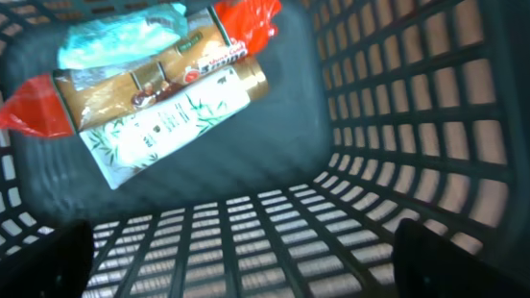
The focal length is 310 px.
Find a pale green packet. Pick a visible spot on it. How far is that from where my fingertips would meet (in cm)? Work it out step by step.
Where the fingertips would meet: at (235, 236), depth ≈ 9.5 cm
Pale green packet: at (120, 38), depth ≈ 31.1 cm
Forward = object depth - fingertip depth = 31.1 - 9.5 = 21.6 cm
Right of the fingertips ≈ -11.7 cm
Down from the fingertips ≈ -12.1 cm
Distance = √(forward² + right² + down²) = √(21.6² + (-11.7)² + (-12.1)²) = 27.4 cm
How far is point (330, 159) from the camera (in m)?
0.378
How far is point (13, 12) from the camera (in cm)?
29.4
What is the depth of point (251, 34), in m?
0.341
